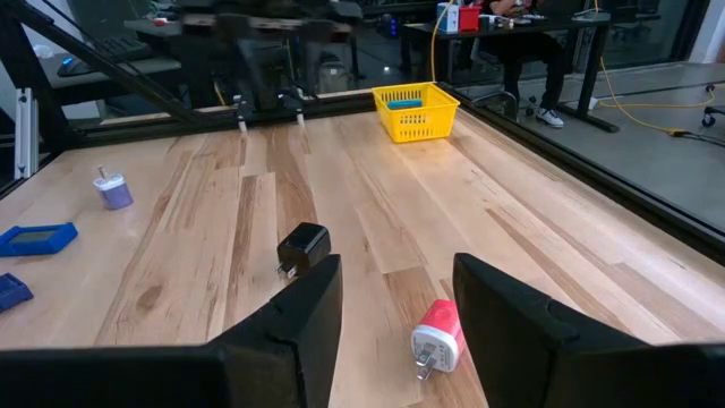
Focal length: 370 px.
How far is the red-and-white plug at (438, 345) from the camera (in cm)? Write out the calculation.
Actual span ~ 3.9 cm
Opposite edges: (430, 308), (444, 371)
Span in pixels = sqrt((444 - 430)**2 + (371 - 308)**2) = 65 px
Distance = focal length * actual span / span in pixels = 370 * 3.9 / 65 = 22.2 cm
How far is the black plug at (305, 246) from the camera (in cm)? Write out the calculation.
Actual span ~ 5.6 cm
Opposite edges: (279, 271), (326, 228)
Span in pixels = sqrt((326 - 279)**2 + (271 - 228)**2) = 64 px
Distance = focal length * actual span / span in pixels = 370 * 5.6 / 64 = 32.4 cm
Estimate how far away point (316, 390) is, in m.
0.073
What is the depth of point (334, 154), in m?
0.580
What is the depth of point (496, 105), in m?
0.717
